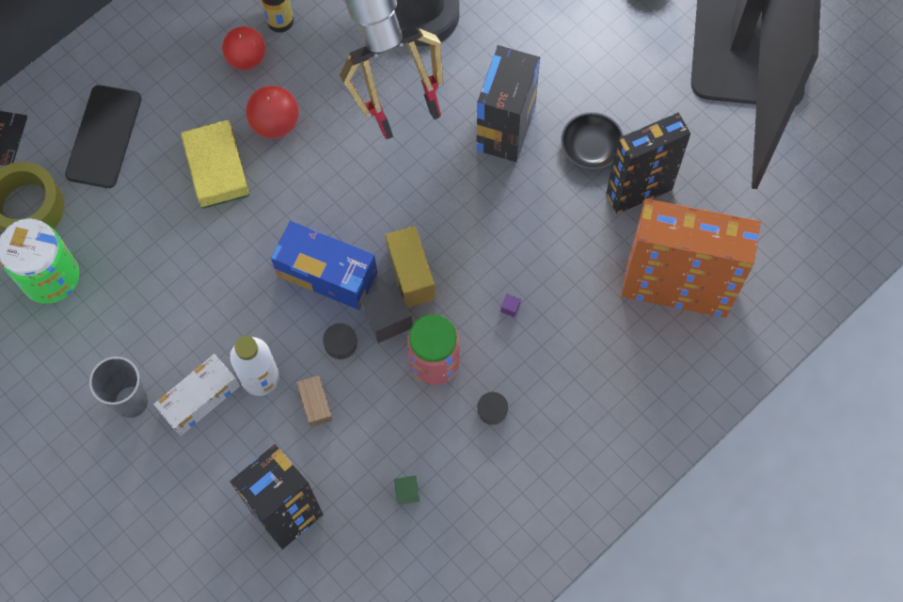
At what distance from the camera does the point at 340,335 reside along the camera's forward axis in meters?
2.084

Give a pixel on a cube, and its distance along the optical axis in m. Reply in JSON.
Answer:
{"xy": [510, 305], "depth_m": 2.096}

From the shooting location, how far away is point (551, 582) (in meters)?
1.988

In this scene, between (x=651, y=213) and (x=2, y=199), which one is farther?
(x=2, y=199)

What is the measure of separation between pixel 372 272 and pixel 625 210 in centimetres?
38.6

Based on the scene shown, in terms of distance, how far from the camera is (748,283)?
2127mm

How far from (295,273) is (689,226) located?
21.88 inches

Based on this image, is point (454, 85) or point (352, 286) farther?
point (454, 85)

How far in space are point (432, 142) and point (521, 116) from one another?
0.629 ft

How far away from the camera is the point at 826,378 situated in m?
2.814

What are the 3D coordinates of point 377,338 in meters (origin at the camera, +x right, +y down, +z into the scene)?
(-0.104, 0.052, 2.080)

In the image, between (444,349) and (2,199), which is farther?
(2,199)

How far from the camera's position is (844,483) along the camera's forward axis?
2.746m

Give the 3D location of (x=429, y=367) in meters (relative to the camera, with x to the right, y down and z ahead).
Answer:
(-0.030, 0.090, 1.996)

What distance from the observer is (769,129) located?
76.09 inches

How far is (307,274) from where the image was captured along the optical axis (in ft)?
6.773

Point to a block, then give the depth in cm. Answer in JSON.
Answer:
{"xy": [410, 266], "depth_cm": 207.0}

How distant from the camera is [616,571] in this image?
2697 mm

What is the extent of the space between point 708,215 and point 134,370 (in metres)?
0.795
